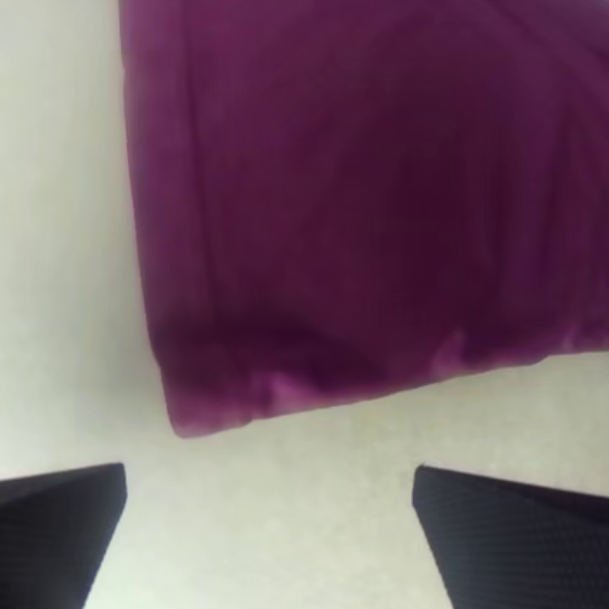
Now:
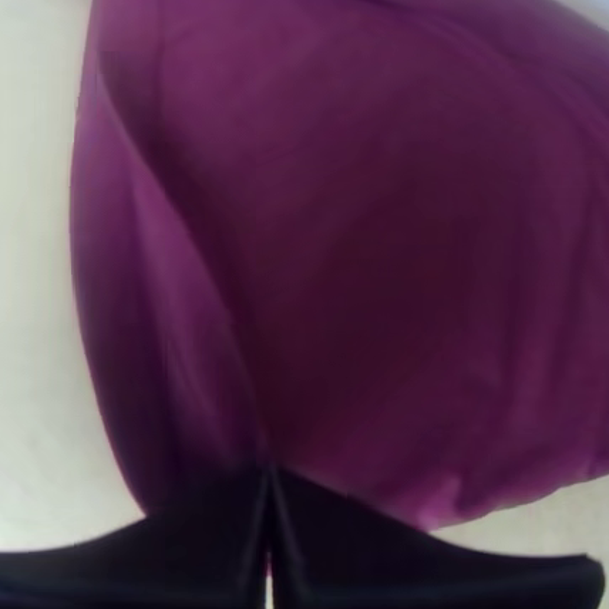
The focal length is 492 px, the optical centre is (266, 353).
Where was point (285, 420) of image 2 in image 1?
[315, 292]
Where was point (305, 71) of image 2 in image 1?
[307, 18]
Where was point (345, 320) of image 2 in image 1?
[357, 214]
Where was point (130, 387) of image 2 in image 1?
[188, 270]
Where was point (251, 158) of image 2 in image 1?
[269, 90]
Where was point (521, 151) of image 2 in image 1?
[500, 77]
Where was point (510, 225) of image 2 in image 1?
[492, 139]
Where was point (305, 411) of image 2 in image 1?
[330, 285]
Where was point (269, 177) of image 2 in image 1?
[286, 104]
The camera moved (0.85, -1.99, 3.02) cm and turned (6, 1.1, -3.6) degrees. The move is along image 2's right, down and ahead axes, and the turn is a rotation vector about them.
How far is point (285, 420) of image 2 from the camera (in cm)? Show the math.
Match in image 1: (315, 292)
Lens distortion: small
Corrected for the turn = (315, 292) rotated by (-6, -1.1, 3.6) degrees = (307, 347)
Shift in y = 347 − 420 = -73 px
Pixels from centre = 347 − 353 = -6 px
Depth = (focal length × move down − pixels from centre × move ahead) ÷ shift = (492 × (-1.99) − (-6) × 3.02) ÷ (-73) = (-979.08 − (-18.12)) ÷ (-73) = -960.96 ÷ (-73) = 13.2 cm
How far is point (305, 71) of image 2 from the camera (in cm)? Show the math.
Match in image 1: (307, 18)
Lens distortion: too large to triangulate
Depth by eye ≈ 16.4 cm
